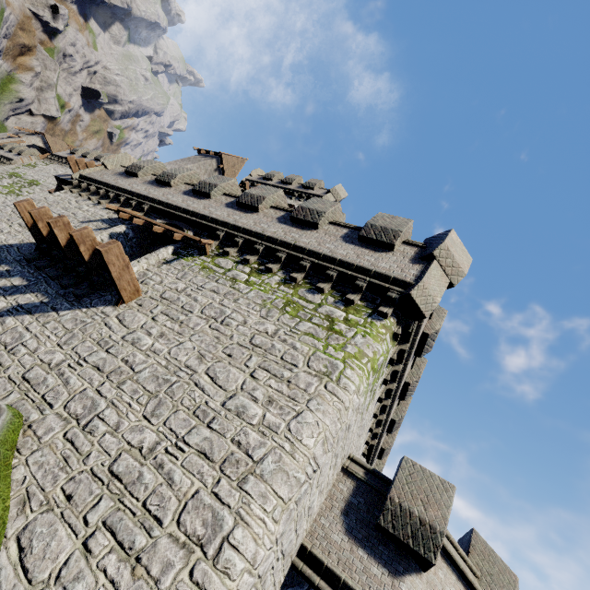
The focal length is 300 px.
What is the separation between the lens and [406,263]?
945cm

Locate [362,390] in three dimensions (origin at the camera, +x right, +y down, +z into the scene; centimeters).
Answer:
(159, 223, 690)

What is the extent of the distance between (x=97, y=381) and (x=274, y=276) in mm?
5524

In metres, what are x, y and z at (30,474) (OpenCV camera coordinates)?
(-4.50, 3.05, 5.02)

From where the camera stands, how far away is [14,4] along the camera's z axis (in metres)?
50.5

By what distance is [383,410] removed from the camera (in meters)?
11.5

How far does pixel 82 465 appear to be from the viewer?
202 inches

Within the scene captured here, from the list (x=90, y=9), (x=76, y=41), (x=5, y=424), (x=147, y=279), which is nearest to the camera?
(x=5, y=424)

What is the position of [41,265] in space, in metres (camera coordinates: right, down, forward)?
(-8.55, -0.98, 9.97)

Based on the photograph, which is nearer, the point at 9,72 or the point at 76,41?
the point at 9,72

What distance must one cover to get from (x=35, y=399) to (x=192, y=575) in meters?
4.84

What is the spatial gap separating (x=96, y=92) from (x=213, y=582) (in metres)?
101

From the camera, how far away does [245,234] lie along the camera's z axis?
37.2 ft

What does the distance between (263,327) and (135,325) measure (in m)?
3.44

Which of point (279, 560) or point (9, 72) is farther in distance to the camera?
point (9, 72)

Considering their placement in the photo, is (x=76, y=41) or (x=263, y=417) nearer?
(x=263, y=417)

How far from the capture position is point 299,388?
6340 millimetres

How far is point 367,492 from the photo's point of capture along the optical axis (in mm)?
7988

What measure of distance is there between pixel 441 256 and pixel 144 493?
31.3ft

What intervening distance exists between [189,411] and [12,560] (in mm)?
2917

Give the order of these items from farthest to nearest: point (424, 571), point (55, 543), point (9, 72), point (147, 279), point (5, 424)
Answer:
point (9, 72) > point (147, 279) > point (424, 571) > point (5, 424) > point (55, 543)

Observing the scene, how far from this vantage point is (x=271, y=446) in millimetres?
5371

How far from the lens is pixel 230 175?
110ft
